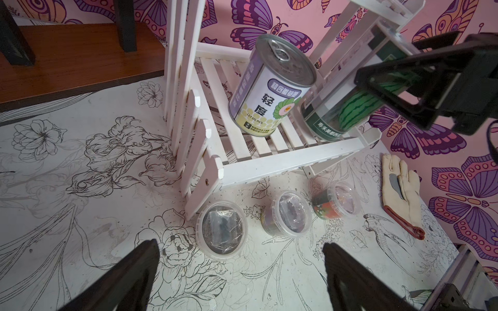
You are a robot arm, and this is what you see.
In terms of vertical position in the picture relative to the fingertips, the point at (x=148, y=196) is further up.
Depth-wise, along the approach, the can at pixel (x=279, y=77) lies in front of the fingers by 11 cm.
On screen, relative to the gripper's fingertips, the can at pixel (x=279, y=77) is higher.
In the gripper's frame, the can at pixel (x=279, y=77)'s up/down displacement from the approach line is 7 cm up.
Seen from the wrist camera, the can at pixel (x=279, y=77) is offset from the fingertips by 4 cm right.
